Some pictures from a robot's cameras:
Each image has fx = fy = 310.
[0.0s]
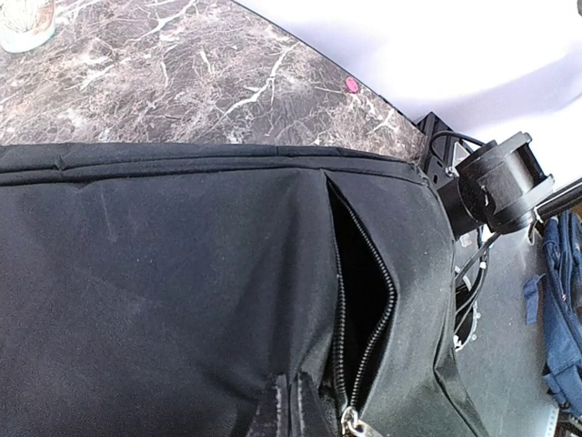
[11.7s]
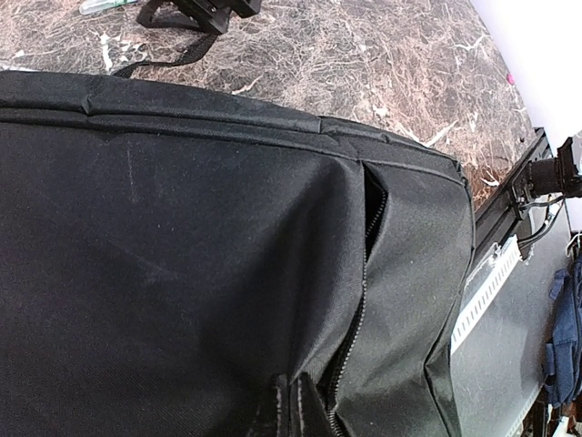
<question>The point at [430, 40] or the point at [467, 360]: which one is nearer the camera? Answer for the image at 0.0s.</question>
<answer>The point at [467, 360]</answer>
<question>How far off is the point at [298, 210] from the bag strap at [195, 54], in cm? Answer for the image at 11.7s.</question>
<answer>18.3 cm</answer>
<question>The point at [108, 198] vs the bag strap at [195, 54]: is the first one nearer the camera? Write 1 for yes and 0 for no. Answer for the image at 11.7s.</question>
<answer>1</answer>
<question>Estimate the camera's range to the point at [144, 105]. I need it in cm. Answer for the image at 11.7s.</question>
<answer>14.4 cm</answer>
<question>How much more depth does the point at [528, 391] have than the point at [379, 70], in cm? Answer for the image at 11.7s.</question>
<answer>11.7 cm</answer>
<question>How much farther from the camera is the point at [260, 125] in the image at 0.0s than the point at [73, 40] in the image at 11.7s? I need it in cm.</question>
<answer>12.3 cm</answer>
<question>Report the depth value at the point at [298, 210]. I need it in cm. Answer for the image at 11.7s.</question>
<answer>14.2 cm</answer>
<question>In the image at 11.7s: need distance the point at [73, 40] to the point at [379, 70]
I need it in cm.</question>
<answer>31.1 cm</answer>
